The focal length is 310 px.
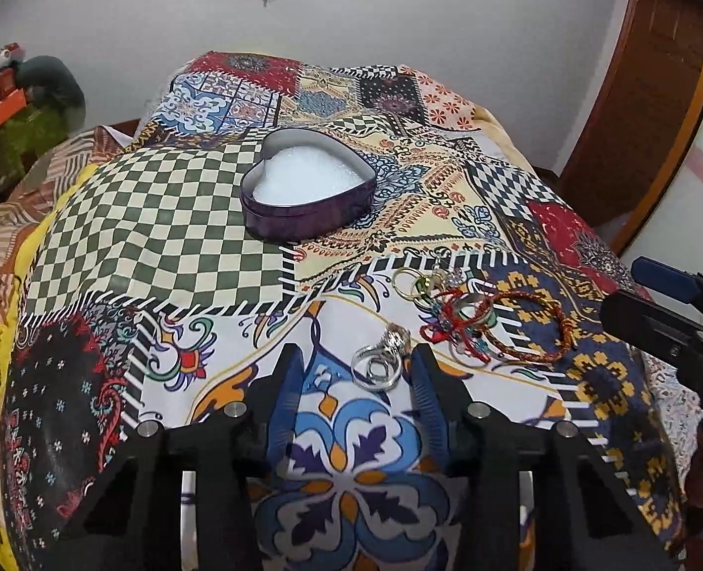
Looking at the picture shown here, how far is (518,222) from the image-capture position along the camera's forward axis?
261 mm

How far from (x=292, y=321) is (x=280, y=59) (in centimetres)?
69.6

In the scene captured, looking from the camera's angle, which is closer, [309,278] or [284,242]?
[309,278]

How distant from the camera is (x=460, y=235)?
0.622 feet

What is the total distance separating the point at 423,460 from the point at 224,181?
242 mm

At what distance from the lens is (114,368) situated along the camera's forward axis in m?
0.115

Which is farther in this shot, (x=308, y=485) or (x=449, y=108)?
(x=449, y=108)

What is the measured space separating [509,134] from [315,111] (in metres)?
1.626

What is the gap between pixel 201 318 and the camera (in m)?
0.156

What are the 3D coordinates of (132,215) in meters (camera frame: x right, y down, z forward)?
(-0.173, -0.053, 0.190)

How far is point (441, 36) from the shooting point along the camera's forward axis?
1.051 m

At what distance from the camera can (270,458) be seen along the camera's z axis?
0.218 ft

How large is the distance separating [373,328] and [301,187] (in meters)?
0.127

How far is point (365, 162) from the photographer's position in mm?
223

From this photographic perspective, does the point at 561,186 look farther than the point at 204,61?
Yes

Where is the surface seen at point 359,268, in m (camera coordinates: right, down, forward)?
(0.004, -0.009, 0.167)

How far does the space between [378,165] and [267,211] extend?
0.470 ft

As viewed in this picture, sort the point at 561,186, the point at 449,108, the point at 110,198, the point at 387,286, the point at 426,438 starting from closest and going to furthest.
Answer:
1. the point at 426,438
2. the point at 387,286
3. the point at 110,198
4. the point at 449,108
5. the point at 561,186

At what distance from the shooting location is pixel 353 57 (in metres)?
1.113

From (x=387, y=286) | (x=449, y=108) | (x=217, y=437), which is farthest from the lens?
(x=449, y=108)

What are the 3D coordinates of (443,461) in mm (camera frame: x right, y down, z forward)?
(23, 45, 66)

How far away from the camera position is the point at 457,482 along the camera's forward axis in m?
0.083

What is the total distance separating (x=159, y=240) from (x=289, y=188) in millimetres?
105
